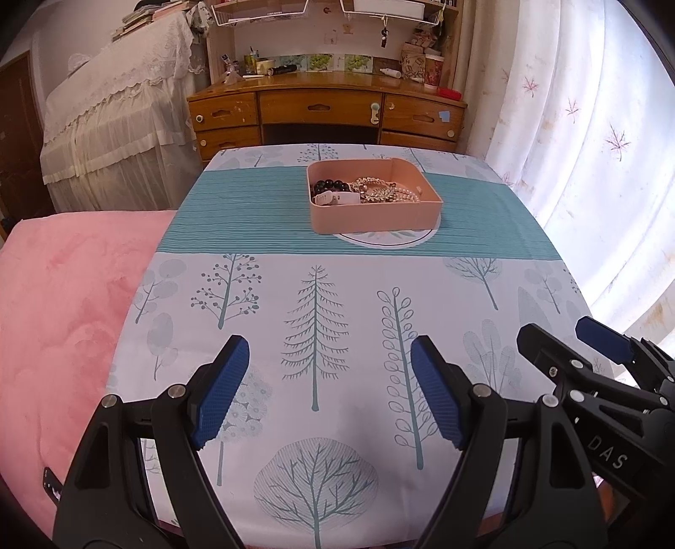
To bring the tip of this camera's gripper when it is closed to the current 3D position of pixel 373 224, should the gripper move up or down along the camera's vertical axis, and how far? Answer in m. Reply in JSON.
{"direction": "up", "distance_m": 0.089}

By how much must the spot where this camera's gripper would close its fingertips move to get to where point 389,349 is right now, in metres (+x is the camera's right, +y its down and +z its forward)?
(0.056, 0.046, 0.105)

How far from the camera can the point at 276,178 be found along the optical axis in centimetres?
43.8

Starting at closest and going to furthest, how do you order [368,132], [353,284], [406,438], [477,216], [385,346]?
1. [406,438]
2. [385,346]
3. [353,284]
4. [477,216]
5. [368,132]

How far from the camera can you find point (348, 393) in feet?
0.683

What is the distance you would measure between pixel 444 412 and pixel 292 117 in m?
1.085

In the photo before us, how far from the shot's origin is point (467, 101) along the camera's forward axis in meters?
0.809

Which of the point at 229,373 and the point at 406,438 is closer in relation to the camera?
the point at 229,373

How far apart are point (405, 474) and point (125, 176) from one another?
1.576 metres

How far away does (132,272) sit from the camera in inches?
17.52

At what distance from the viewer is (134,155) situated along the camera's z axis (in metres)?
0.925

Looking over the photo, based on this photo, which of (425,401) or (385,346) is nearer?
(425,401)

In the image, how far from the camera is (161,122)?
845 mm

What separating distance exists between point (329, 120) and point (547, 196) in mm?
823

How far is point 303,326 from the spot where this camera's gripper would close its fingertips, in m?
0.127

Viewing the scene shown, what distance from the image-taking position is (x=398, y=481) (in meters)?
0.153

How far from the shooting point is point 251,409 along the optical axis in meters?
0.195

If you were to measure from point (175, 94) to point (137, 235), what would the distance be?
0.836 metres

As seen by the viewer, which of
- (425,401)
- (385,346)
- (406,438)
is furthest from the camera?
(385,346)

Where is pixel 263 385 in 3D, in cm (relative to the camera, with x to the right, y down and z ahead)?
(-6.1, 10.8, 21.1)

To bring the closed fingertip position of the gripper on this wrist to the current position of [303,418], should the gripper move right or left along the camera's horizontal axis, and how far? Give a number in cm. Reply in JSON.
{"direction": "left", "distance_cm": 2.3}

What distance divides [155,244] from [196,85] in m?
0.986

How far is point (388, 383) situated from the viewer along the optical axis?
214 millimetres

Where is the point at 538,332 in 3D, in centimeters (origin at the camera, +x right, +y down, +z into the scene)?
(11.0, 3.5, 10.2)

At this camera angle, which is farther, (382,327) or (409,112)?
(409,112)

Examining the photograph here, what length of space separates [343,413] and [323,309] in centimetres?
10.8

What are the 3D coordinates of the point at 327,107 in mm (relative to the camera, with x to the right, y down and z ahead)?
(-13, -618, 881)
